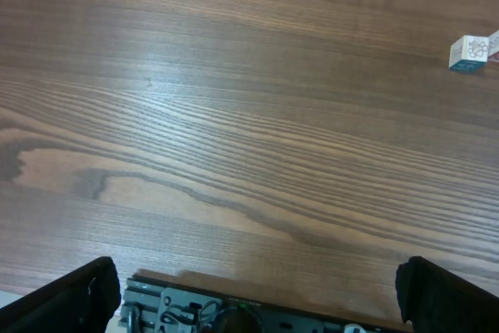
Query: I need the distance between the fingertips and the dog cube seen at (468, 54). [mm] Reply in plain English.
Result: Straight-line range from the fingertips to the dog cube seen at (468, 54): 399mm.
